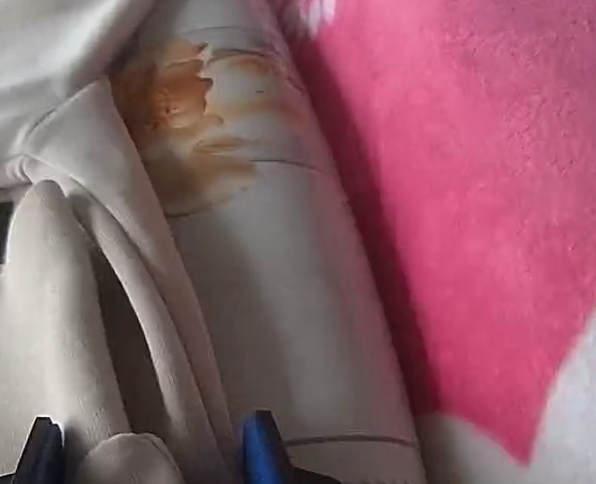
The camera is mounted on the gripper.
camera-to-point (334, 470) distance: 4.9 inches
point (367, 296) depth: 6.6 inches
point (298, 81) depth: 9.6 inches
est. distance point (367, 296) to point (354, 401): 1.5 inches
